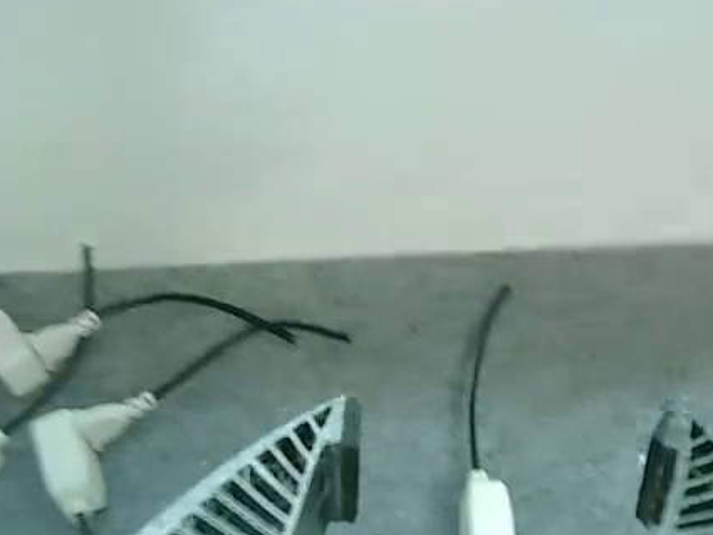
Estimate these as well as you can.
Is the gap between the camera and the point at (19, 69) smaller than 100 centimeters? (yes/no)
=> yes
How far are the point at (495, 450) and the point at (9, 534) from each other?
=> approx. 253 millimeters
